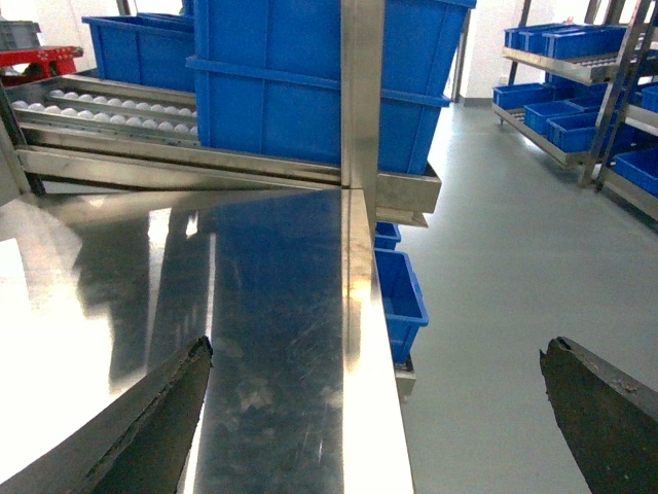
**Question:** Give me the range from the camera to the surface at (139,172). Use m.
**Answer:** Its depth is about 0.736 metres.

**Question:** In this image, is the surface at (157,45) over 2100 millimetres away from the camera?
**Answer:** No

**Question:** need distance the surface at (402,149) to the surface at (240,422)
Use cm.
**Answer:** Just about 61.9 centimetres.

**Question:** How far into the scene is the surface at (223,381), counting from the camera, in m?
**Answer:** About 0.352 metres from the camera.

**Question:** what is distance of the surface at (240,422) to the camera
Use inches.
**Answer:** Depth: 12.2 inches.

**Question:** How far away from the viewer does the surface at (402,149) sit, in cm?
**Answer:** About 79.3 centimetres from the camera.

